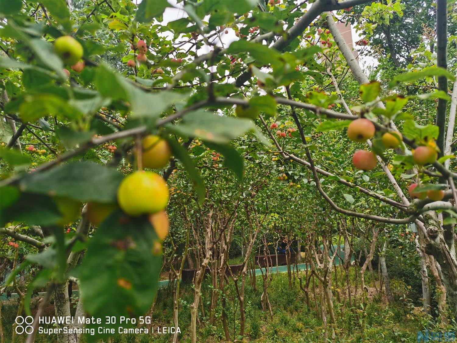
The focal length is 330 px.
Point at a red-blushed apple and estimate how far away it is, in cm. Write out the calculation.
Location: (155, 151)
Opposite edges: (151, 134), (159, 168)
Span in pixels = √((159 - 151)² + (168 - 134)²) = 35 px
Real span ≈ 2.6 cm
Distance from the camera = focal length × real span / span in pixels = 330 × 2.6 / 35 = 24.5 cm
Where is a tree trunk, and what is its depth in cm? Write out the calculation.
Location: (423, 277)
Opposite edges: (417, 235), (428, 313)
Span in pixels = √((428 - 417)² + (313 - 235)²) = 79 px
Real span ≈ 61.9 cm
Distance from the camera = focal length × real span / span in pixels = 330 × 61.9 / 79 = 258.6 cm
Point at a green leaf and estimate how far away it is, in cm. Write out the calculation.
Location: (120, 269)
Opposite edges: (97, 339), (134, 217)
Span in pixels = √((134 - 97)² + (339 - 217)²) = 127 px
Real span ≈ 8.1 cm
Distance from the camera = focal length × real span / span in pixels = 330 × 8.1 / 127 = 21.0 cm
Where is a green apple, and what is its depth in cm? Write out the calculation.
Location: (68, 49)
Opposite edges: (57, 38), (79, 60)
Span in pixels = √((79 - 57)² + (60 - 38)²) = 31 px
Real span ≈ 2.8 cm
Distance from the camera = focal length × real span / span in pixels = 330 × 2.8 / 31 = 29.8 cm
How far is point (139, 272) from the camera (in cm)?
21.4
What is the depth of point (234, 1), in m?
0.314
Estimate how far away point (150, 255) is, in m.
0.216
